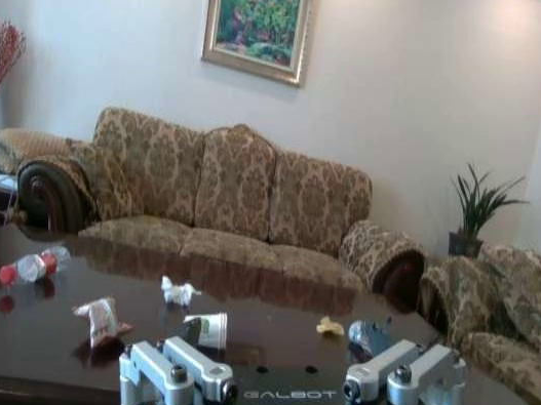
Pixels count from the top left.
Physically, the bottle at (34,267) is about 21.4 centimetres in length.
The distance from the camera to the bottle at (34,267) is 90.2 centimetres.
